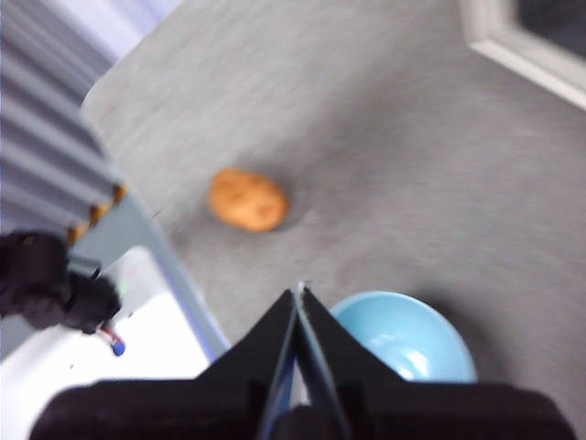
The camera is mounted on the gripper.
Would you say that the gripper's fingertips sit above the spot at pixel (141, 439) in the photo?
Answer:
Yes.
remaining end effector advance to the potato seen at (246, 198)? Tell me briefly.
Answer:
About 28.6 cm, forward only.
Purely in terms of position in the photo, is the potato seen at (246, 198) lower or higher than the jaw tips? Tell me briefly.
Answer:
In the photo, the potato seen at (246, 198) appears higher than the jaw tips.
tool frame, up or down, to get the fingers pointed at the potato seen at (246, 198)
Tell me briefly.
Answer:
Move the gripper down.
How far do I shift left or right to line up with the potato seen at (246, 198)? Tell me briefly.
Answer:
Probably 5.4 cm to the left.
